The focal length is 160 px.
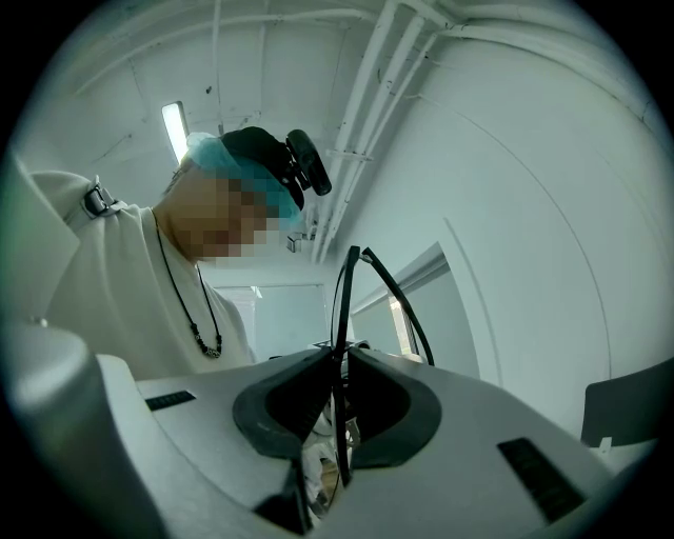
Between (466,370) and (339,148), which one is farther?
(339,148)

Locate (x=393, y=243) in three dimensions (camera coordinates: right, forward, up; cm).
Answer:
(45.2, 127.4, 22.1)

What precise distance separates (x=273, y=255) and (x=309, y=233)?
2.820 feet

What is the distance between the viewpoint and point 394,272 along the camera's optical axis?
49.60 inches

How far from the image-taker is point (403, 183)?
3.653 feet

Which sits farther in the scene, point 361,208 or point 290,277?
point 290,277

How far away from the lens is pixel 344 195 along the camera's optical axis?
165.6 cm

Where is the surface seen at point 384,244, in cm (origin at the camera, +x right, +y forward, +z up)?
(41.6, 140.3, 23.2)

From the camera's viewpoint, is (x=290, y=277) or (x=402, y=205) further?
(x=290, y=277)

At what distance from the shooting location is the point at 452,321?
93.1 centimetres

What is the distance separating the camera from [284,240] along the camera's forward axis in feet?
9.969

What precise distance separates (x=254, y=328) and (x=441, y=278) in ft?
8.664

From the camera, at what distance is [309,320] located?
8.526ft

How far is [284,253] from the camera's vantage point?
294.7 cm

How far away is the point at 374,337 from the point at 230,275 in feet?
8.548

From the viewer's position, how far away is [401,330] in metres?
1.450

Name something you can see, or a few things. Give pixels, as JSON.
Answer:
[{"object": "glasses", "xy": [342, 315]}, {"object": "lamp", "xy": [172, 126]}, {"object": "pale wall", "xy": [527, 210]}]

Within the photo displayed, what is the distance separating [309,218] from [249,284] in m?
1.552
